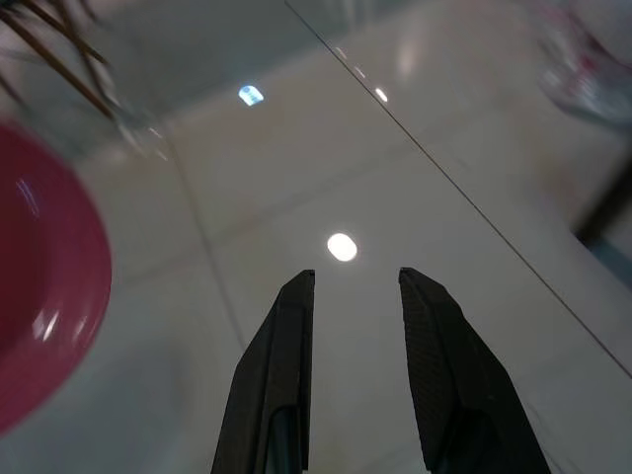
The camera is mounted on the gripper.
**From the viewpoint of this shot, is the surface at (409, 114) under 30 inches away?**
no

**From the viewpoint of this shot, is the surface at (321, 234) under 60 inches away?**
yes

**From the viewpoint of this shot, is the surface at (477, 156) under 20 inches away?**
no

**From the viewpoint of this shot, is the surface at (611, 42) under 20 inches away?**
no

**From the viewpoint of this shot, is the surface at (211, 229) under 64 inches away?**
yes

